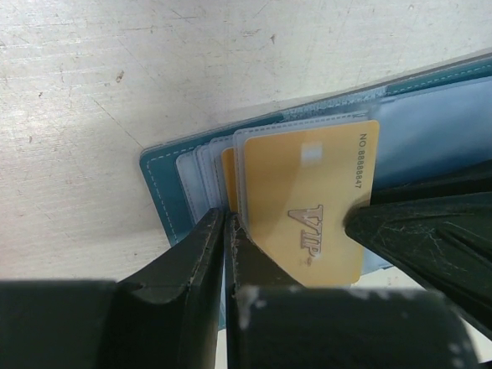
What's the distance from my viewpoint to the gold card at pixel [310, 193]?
By my estimate, the gold card at pixel [310, 193] is 14.8 cm from the camera.
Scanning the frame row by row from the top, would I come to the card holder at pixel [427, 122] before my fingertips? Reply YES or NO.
YES.
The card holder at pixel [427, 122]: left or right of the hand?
With the gripper as reference, the card holder at pixel [427, 122] sits to the right.
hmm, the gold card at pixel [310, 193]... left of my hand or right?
Relative to the end effector, the gold card at pixel [310, 193] falls on the right.
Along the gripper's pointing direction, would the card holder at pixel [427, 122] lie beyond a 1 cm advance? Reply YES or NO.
YES
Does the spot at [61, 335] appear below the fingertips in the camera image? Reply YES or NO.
YES.
